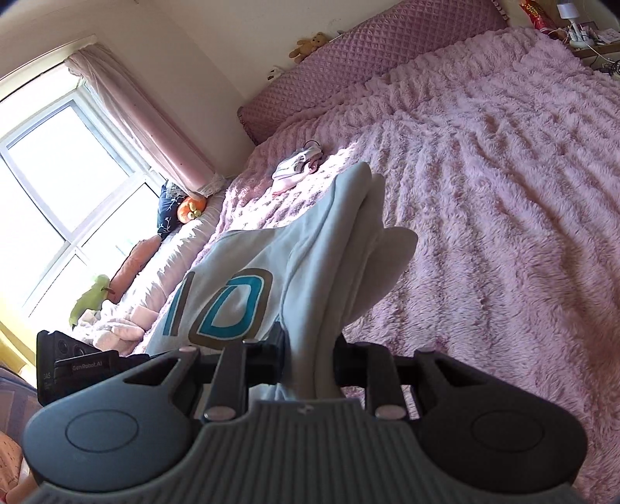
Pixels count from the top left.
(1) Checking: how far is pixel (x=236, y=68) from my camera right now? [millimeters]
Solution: about 2018 millimeters
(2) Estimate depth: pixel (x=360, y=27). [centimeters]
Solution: about 138.1 centimeters
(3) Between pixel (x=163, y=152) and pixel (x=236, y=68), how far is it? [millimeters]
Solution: about 1117 millimeters
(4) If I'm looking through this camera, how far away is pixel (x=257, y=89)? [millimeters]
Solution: about 2122 millimeters
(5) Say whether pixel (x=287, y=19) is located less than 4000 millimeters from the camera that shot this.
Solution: yes
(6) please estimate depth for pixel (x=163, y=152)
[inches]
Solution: about 60.4 inches
